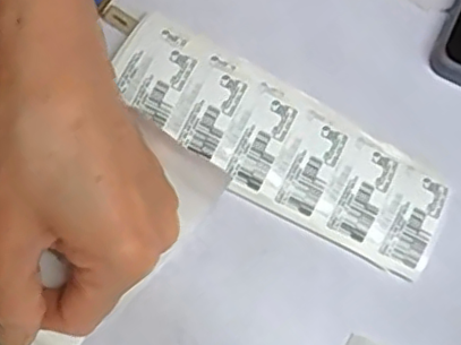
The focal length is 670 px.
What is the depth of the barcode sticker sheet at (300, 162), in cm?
30.3
